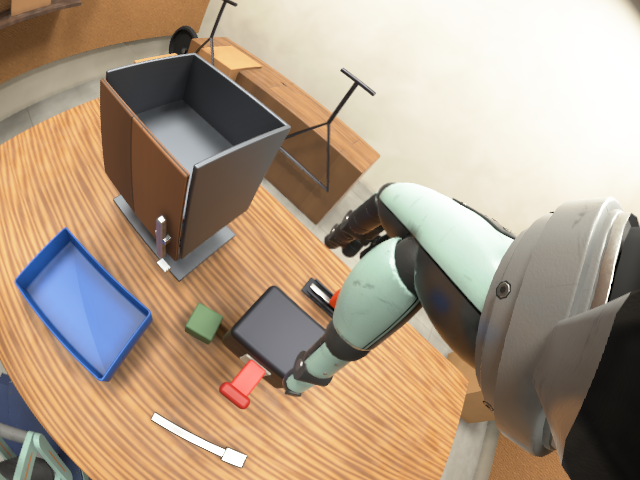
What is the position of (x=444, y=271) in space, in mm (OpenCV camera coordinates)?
(34, 9, 67)

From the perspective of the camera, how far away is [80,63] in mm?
1172

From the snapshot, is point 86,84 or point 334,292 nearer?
point 334,292

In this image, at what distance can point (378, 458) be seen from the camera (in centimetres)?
48.0

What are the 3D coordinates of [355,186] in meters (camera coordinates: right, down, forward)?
(0.313, -0.471, 2.312)

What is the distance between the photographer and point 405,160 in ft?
6.776

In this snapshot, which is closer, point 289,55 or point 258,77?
point 258,77

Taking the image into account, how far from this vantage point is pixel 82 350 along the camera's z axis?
0.315 m

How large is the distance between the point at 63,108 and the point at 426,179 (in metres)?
2.983

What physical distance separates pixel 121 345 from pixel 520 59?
2375 mm

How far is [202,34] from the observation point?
2032 mm

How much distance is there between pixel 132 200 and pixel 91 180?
266 millimetres

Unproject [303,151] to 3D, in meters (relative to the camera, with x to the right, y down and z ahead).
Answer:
(-0.098, -0.527, 1.533)

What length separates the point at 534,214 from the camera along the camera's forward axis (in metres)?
1.686

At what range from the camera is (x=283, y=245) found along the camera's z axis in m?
0.675

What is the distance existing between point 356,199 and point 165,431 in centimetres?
208.7

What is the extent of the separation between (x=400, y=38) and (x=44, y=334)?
233.5 centimetres

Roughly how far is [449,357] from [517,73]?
85.23 inches

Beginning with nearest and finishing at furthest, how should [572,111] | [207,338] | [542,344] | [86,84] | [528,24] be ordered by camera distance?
1. [542,344]
2. [207,338]
3. [528,24]
4. [572,111]
5. [86,84]

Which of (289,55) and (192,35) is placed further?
(289,55)

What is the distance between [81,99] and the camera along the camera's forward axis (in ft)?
4.201

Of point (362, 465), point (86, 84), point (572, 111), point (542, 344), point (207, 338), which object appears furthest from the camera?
point (86, 84)

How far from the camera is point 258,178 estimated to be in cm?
44.1
